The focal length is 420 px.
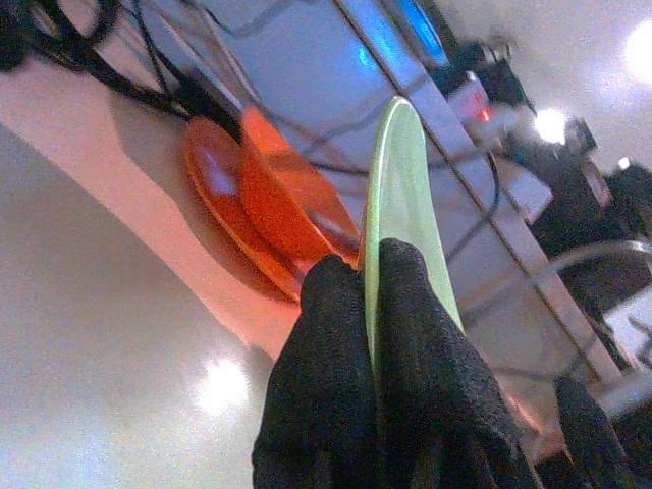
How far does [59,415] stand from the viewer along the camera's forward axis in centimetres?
13.9

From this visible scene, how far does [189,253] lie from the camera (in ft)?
0.888

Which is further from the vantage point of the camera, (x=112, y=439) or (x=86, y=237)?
(x=86, y=237)

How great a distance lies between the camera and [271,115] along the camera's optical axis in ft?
1.619

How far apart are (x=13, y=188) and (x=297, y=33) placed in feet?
1.190

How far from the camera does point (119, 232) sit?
229 mm

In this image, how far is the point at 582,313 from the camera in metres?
0.662

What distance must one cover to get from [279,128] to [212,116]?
0.301 ft

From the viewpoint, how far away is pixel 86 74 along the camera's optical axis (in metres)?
0.303

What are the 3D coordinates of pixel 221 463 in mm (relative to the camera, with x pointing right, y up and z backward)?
(-50, -98, -188)

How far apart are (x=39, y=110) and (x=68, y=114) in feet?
0.069

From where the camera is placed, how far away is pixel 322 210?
1.513 ft

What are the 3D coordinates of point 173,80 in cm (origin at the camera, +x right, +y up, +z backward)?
(-16.2, 17.4, -42.5)

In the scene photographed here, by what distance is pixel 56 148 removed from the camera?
0.755ft

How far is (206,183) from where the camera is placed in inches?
12.59

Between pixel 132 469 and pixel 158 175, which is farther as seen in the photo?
pixel 158 175

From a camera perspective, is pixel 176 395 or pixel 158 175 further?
pixel 158 175

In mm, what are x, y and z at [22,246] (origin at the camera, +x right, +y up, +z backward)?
(-129, 1, -173)

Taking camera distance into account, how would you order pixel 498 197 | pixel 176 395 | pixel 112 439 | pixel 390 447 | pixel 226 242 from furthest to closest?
1. pixel 498 197
2. pixel 226 242
3. pixel 176 395
4. pixel 112 439
5. pixel 390 447

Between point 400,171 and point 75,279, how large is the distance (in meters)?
0.150

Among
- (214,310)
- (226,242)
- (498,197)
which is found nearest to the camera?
(214,310)

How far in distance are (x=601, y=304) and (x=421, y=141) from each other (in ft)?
2.239

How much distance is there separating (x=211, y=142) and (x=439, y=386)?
0.365 meters
